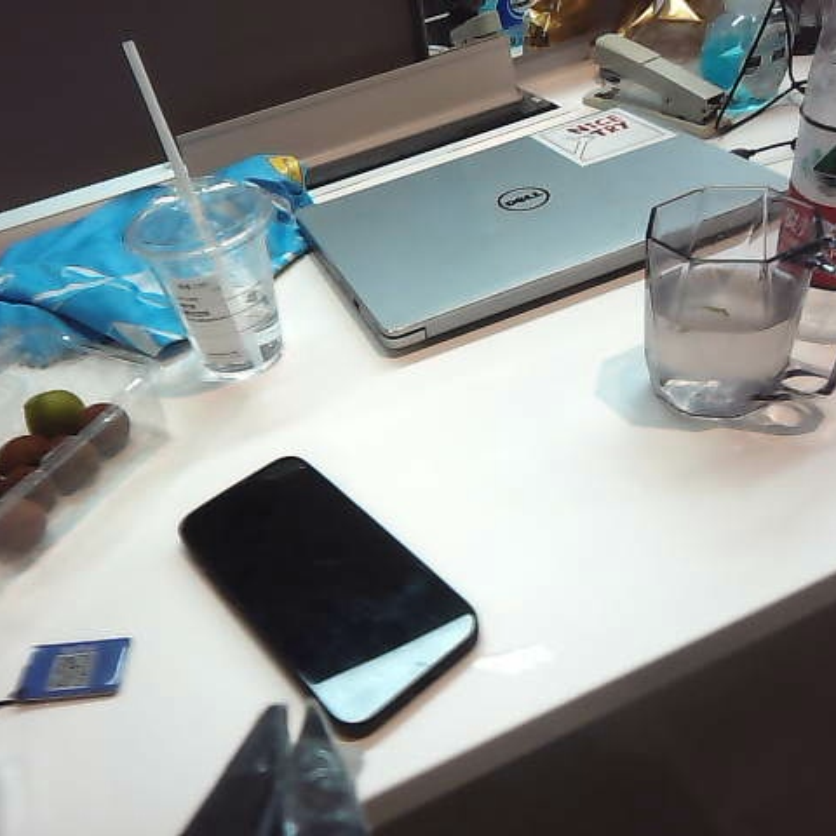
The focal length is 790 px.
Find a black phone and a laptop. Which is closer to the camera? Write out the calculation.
Black phone: at (326, 589), depth ≈ 37.9 cm
Laptop: at (512, 218), depth ≈ 60.5 cm
Depths: 37.9 < 60.5
Closer to the camera: black phone
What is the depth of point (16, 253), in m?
0.680
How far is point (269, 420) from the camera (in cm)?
50.1
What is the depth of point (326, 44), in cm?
81.9
